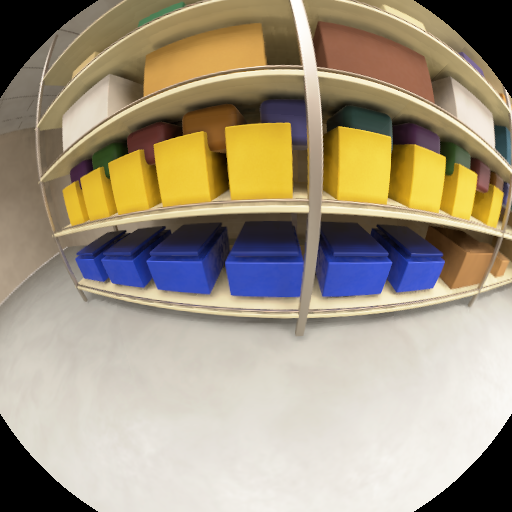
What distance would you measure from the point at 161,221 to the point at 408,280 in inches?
105.34

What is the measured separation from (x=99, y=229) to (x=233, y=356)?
3.275 m

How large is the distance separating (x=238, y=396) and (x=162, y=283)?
30.21 inches

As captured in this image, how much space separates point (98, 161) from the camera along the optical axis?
69.6 cm

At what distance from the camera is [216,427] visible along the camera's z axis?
1.692 ft

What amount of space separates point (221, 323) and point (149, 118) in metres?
1.232

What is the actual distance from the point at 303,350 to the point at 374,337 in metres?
0.457

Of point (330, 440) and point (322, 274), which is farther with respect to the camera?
point (322, 274)

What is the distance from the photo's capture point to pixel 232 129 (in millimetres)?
587

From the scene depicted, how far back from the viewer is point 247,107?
0.717m

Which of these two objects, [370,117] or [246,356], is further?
[246,356]

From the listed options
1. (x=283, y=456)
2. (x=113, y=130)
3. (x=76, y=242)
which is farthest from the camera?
(x=76, y=242)

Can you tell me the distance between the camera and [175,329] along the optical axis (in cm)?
102.3

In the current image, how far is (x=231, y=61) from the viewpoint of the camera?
43.9 centimetres

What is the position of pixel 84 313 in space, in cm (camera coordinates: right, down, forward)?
(-155.5, 52.1, 105.8)

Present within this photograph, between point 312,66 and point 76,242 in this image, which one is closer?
point 312,66

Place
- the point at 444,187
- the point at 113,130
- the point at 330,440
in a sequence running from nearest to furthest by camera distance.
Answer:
the point at 330,440 → the point at 113,130 → the point at 444,187

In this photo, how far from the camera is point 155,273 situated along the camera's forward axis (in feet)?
3.175

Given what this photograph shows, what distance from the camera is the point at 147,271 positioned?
1096mm

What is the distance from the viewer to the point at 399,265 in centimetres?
83.8

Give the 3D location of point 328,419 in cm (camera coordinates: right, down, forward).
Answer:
(31.3, 70.7, 51.1)

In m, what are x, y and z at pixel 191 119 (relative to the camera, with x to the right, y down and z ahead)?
(-0.282, -0.597, 0.600)

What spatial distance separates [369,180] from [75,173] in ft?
5.878
